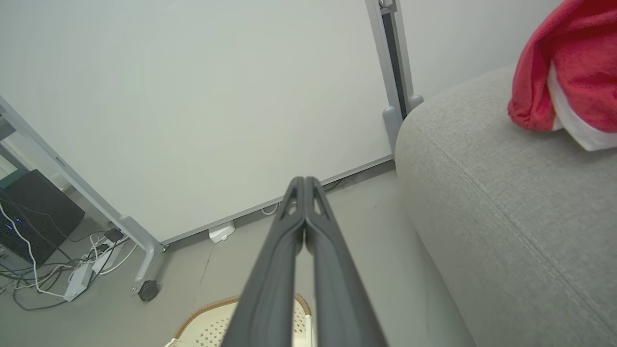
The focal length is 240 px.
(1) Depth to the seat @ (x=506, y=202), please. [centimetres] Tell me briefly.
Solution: 21.2 cm or so.
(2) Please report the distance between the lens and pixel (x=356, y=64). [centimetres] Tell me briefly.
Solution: It's about 60.6 cm away.
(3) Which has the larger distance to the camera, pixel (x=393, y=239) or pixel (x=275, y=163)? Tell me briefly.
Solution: Pixel (x=275, y=163) is more distant.
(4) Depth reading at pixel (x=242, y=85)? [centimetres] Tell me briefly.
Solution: Around 60.9 cm.
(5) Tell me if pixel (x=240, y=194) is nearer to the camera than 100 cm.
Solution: Yep.
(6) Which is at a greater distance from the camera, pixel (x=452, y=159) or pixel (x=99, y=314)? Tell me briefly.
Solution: The farther one is pixel (x=99, y=314).
